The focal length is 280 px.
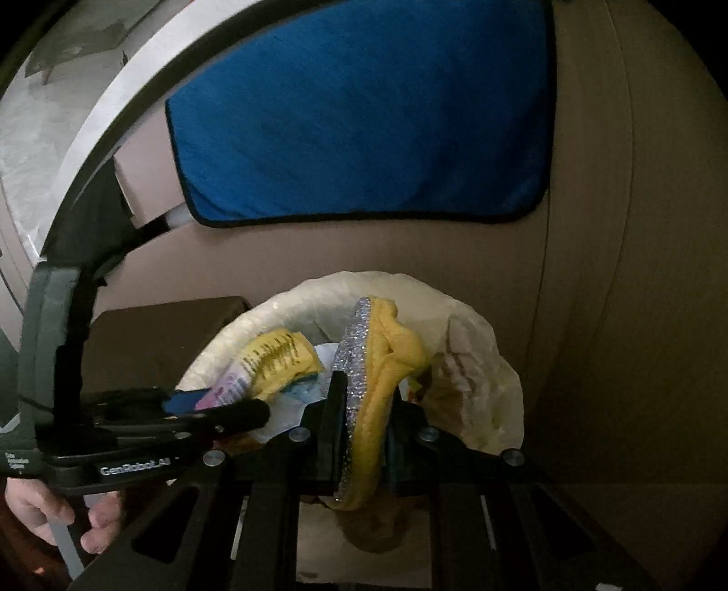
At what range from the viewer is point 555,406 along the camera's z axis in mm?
302

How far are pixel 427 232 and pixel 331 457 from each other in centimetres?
21.9

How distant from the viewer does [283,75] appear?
0.541 ft

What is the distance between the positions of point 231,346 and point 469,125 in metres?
0.27

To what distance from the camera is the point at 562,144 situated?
156 millimetres

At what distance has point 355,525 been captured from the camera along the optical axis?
0.09 metres

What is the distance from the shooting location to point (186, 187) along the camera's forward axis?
0.24 meters

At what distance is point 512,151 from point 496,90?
2.06 inches

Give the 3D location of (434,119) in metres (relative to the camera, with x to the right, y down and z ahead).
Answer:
(0.055, -0.145, 0.174)

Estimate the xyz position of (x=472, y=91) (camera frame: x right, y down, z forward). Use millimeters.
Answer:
(82, -163, 151)

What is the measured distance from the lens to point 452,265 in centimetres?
26.3

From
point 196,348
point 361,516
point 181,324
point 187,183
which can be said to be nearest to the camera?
point 361,516

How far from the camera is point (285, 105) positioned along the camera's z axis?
184mm

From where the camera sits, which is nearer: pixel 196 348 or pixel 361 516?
pixel 361 516

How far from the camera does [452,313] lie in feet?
0.54

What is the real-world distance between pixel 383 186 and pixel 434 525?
0.23 meters

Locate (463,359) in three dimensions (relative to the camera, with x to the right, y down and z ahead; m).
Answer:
(0.053, 0.027, 0.139)

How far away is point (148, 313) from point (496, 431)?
0.54m

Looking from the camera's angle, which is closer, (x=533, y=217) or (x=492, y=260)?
(x=533, y=217)

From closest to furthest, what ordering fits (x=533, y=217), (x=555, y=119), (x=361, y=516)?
(x=361, y=516) < (x=555, y=119) < (x=533, y=217)

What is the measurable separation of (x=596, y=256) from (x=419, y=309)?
0.602 feet

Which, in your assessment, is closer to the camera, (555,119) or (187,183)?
(555,119)

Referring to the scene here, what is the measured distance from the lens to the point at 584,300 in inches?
8.76
